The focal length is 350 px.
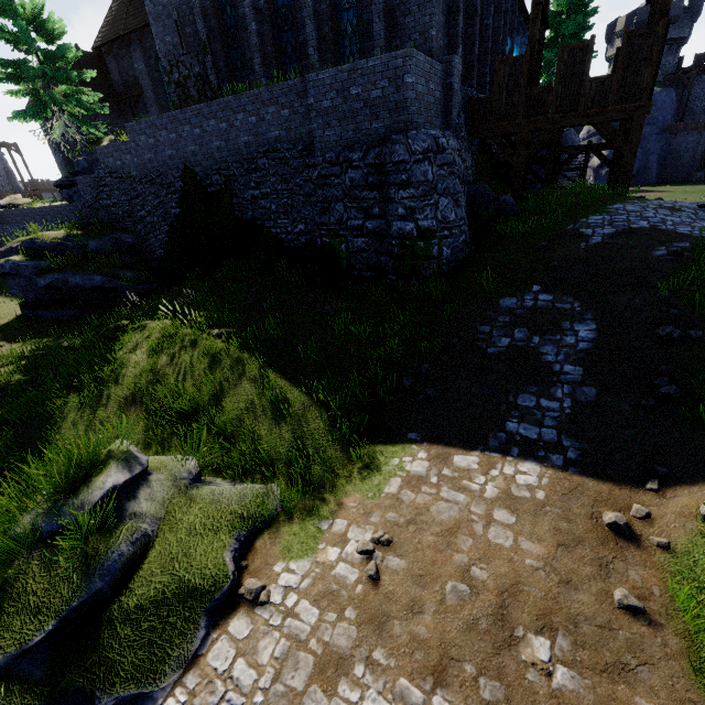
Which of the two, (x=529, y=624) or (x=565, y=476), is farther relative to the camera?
(x=565, y=476)

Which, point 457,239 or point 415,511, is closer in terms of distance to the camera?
point 415,511

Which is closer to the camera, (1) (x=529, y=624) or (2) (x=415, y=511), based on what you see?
(1) (x=529, y=624)

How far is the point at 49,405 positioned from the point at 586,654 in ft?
38.2

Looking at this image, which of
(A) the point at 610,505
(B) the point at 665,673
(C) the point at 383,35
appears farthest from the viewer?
(C) the point at 383,35

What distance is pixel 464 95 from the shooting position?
15.1 metres

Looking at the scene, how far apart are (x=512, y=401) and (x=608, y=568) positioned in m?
3.03

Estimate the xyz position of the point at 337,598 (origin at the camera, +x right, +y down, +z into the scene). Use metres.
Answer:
(-0.20, 3.30, 4.72)

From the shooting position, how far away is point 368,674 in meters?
3.97

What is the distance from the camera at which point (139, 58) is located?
22.7m

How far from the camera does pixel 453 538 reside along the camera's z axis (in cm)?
508

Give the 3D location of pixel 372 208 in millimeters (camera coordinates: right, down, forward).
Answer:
(662, -4671, 11453)

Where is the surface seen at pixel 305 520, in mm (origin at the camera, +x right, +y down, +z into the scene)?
(-799, 2867, 6016)

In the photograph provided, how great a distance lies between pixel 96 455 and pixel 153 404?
307cm

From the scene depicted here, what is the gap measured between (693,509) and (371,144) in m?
11.4

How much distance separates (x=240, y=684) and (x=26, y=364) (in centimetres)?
1428

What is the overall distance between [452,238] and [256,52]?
1338 centimetres

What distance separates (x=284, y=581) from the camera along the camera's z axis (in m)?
5.07

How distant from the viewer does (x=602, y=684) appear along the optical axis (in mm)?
3645

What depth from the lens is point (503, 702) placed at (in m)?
3.64

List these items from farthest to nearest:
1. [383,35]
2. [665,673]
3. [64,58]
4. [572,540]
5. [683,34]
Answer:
[683,34] → [64,58] → [383,35] → [572,540] → [665,673]

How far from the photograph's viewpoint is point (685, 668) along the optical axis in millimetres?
3674

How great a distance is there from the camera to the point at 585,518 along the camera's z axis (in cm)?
502
